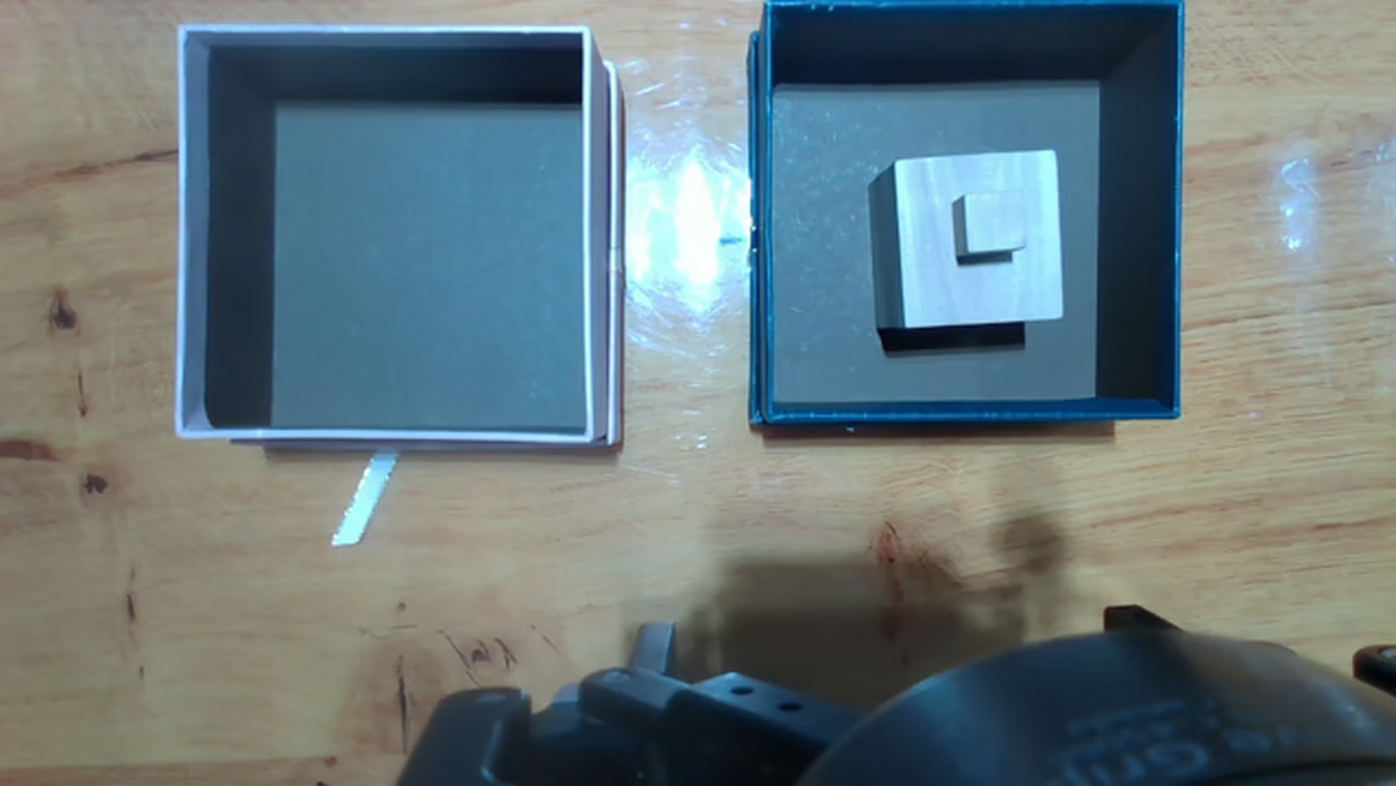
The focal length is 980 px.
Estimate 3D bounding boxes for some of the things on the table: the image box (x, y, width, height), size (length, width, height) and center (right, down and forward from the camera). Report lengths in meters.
- white open box: [177, 26, 447, 422], [0.152, 0.150, 0.080], [-0.107, -0.056, 0.387] m

